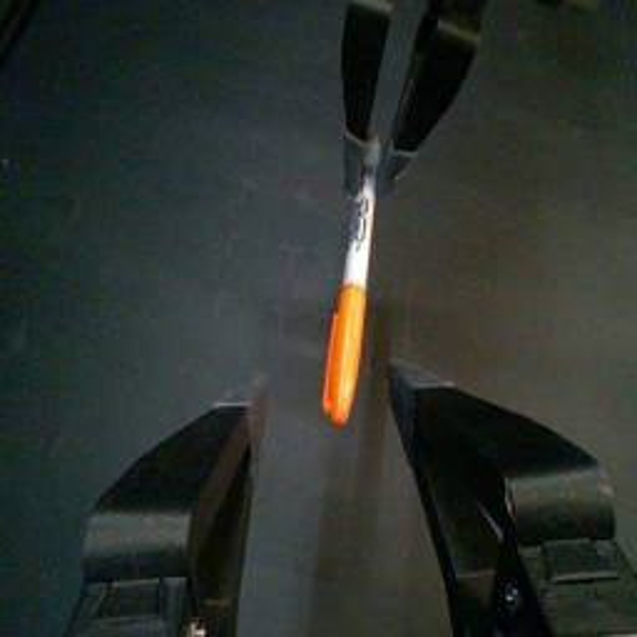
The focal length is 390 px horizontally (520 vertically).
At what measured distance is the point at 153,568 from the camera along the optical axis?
0.061 metres

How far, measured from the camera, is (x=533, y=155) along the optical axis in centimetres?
35.2

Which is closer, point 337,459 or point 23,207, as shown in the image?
point 337,459

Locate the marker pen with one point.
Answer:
[362, 237]

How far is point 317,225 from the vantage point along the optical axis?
1.064ft

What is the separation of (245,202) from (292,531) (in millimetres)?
199

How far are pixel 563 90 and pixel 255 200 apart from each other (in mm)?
311

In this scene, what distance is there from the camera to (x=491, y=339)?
11.72 inches

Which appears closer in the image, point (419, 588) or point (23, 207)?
point (419, 588)

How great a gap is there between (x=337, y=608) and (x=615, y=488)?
7.94 inches

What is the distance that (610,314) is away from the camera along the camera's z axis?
0.306m

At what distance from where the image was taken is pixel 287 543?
0.828 feet

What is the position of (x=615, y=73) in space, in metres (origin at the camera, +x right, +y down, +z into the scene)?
(0.297, -0.187, 0.385)

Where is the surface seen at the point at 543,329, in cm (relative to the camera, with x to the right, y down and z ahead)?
(17.6, 0.4, 30.1)

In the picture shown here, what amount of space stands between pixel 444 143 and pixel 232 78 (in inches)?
8.06

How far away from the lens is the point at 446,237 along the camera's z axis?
0.324 meters

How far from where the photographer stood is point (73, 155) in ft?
1.118

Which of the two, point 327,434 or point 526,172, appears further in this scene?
point 526,172
